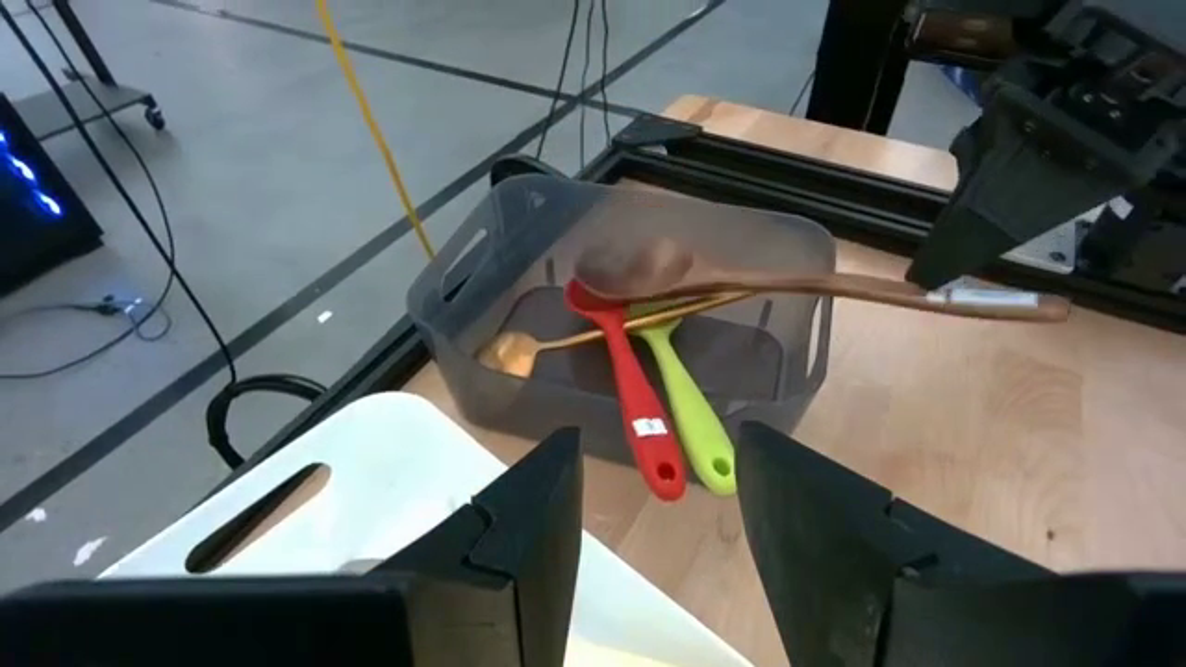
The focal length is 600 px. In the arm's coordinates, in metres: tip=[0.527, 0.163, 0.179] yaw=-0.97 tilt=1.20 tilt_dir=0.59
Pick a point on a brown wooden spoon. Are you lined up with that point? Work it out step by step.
Brown wooden spoon: pixel (779, 284)
Where the gripper would land, going straight down: below the image
Gap right in the image ≈ 0.077 m
Gap up in the image ≈ 0.164 m
Image right, in the arm's axes = (cos(yaw), sin(yaw)) = (cos(-0.97), sin(-0.97)) = (0.565, -0.825)
Image up, in the arm's axes = (-sin(yaw), cos(yaw)) = (0.825, 0.565)
Move = gap right × image right + gap up × image up = 0.077 × (0.565, -0.825) + 0.164 × (0.825, 0.565) = (0.179, 0.029) m
Goal = tip + move = (0.527, 0.163) + (0.179, 0.029) = (0.706, 0.192) m
Distance to move = √(0.179² + 0.029²) = 0.181 m
Lined up (within 0.02 m)? 0.181 ≥ 0.02, so no
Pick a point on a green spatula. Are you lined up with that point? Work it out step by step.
Green spatula: pixel (690, 421)
Where the gripper would land, going straight down: below the image
Gap right in the image ≈ 0.026 m
Gap up in the image ≈ 0.086 m
Image right, in the arm's axes = (cos(yaw), sin(yaw)) = (cos(-0.97), sin(-0.97)) = (0.565, -0.825)
Image up, in the arm's axes = (-sin(yaw), cos(yaw)) = (0.825, 0.565)
Move = gap right × image right + gap up × image up = 0.026 × (0.565, -0.825) + 0.086 × (0.825, 0.565) = (0.086, 0.027) m
Goal = tip + move = (0.527, 0.163) + (0.086, 0.027) = (0.613, 0.190) m
Distance to move = √(0.086² + 0.027²) = 0.090 m
Lined up (within 0.02 m)? 0.090 ≥ 0.02, so no
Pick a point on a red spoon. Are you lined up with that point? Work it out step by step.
Red spoon: pixel (627, 393)
Where the gripper would land, going straight down: below the image
Gap right in the image ≈ 0.002 m
Gap up in the image ≈ 0.106 m
Image right, in the arm's axes = (cos(yaw), sin(yaw)) = (cos(-0.97), sin(-0.97)) = (0.565, -0.825)
Image up, in the arm's axes = (-sin(yaw), cos(yaw)) = (0.825, 0.565)
Move = gap right × image right + gap up × image up = 0.002 × (0.565, -0.825) + 0.106 × (0.825, 0.565) = (0.089, 0.058) m
Goal = tip + move = (0.527, 0.163) + (0.089, 0.058) = (0.616, 0.221) m
Distance to move = √(0.089² + 0.058²) = 0.106 m
Lined up (within 0.02 m)? 0.106 ≥ 0.02, so no
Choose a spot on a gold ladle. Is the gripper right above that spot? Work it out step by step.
Gold ladle: pixel (529, 349)
Where the gripper would land, going straight down: below the image
Gap right in the image ≈ -0.048 m
Gap up in the image ≈ 0.176 m
Image right, in the arm's axes = (cos(yaw), sin(yaw)) = (cos(-0.97), sin(-0.97)) = (0.565, -0.825)
Image up, in the arm's axes = (-sin(yaw), cos(yaw)) = (0.825, 0.565)
Move = gap right × image right + gap up × image up = -0.048 × (0.565, -0.825) + 0.176 × (0.825, 0.565) = (0.118, 0.139) m
Goal = tip + move = (0.527, 0.163) + (0.118, 0.139) = (0.645, 0.302) m
Distance to move = √(0.118² + 0.139²) = 0.182 m
Lined up (within 0.02 m)? 0.182 ≥ 0.02, so no
